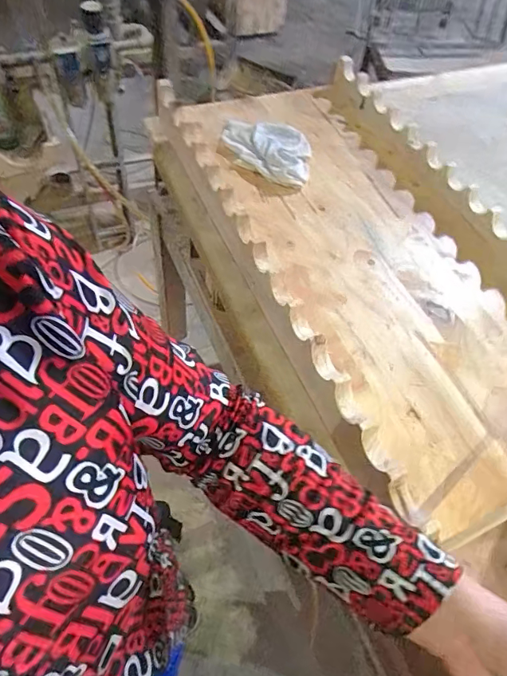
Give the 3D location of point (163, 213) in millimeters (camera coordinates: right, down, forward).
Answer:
(-175, -244, 920)

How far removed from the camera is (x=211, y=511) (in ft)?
4.387

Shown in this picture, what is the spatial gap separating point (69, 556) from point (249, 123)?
683mm

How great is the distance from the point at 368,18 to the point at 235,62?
0.660m

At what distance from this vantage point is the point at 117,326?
26.4 centimetres

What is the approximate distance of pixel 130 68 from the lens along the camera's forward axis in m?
1.348

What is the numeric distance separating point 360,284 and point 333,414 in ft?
0.589

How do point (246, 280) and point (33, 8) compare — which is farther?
point (33, 8)

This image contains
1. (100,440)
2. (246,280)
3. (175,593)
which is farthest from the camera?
(246,280)

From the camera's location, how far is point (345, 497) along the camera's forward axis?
1.072 feet

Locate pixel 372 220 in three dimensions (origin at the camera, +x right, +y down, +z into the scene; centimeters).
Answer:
(16.9, -16.7, 66.8)

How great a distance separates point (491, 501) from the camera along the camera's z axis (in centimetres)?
45.9

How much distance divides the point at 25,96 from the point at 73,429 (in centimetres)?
118.6

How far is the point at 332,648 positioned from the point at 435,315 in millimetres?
946

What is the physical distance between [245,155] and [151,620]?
0.598 m

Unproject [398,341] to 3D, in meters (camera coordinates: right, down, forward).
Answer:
(0.171, 0.004, 0.559)

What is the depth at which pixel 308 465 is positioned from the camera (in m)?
0.339

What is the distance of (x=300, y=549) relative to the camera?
0.331m

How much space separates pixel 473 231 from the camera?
2.152ft

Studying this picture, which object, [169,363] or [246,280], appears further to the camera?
[246,280]

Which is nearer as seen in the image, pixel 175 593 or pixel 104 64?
pixel 175 593

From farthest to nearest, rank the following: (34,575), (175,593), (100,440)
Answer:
(175,593)
(100,440)
(34,575)

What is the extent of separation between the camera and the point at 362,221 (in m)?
0.662
